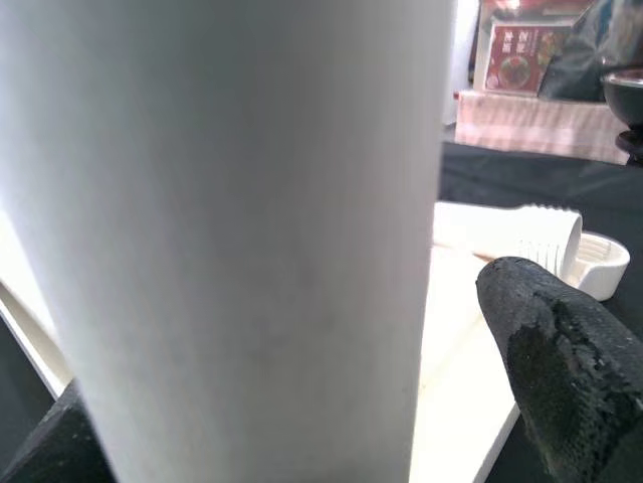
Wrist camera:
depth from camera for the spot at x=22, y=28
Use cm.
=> 5 centimetres
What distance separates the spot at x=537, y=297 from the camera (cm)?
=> 8 centimetres
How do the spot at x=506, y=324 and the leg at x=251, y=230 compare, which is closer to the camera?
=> The leg at x=251, y=230
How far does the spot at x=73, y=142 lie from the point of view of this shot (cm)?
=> 7 centimetres
